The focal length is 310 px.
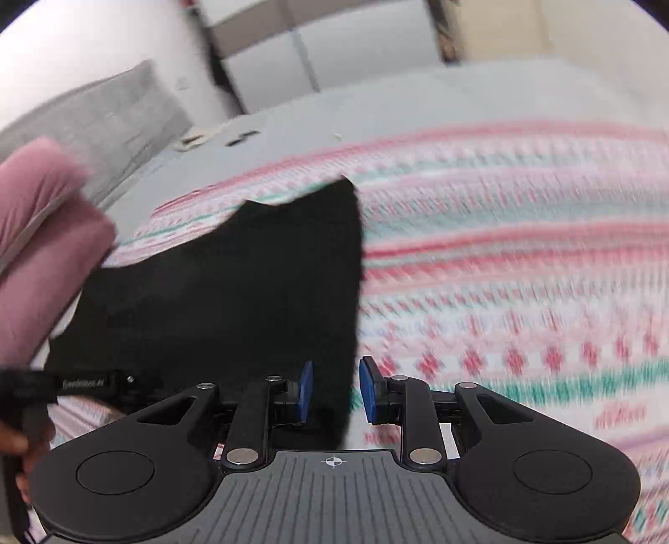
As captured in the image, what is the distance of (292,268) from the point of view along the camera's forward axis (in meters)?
0.305

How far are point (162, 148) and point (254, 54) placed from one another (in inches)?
38.44

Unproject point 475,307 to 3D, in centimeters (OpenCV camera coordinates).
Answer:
(10.2, 1.2, 21.9)

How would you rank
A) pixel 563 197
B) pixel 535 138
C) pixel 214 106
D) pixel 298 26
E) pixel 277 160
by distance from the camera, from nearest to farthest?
pixel 563 197
pixel 535 138
pixel 277 160
pixel 298 26
pixel 214 106

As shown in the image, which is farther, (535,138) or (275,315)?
(535,138)

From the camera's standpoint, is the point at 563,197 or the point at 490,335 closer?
the point at 490,335

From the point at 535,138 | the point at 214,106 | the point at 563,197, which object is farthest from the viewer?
the point at 214,106

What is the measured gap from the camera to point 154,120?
1.266 metres

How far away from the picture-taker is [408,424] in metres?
0.070

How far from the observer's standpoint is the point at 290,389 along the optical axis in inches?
3.82

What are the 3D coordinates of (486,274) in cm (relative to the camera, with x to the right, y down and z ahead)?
(12.0, -1.4, 23.6)

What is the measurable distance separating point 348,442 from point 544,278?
0.192 meters

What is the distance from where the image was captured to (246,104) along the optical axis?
6.295 feet

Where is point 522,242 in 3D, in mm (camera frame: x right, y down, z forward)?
(165, -43, 246)

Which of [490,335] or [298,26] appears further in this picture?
[298,26]

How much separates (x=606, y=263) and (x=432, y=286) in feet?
0.540

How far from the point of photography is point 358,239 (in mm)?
315

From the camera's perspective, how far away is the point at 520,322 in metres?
0.197

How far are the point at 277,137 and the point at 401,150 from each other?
47.4 cm

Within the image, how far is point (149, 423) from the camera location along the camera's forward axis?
6.6cm

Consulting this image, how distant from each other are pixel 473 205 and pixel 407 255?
10.1cm

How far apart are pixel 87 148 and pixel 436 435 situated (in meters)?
1.564

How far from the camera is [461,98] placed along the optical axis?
0.612 metres
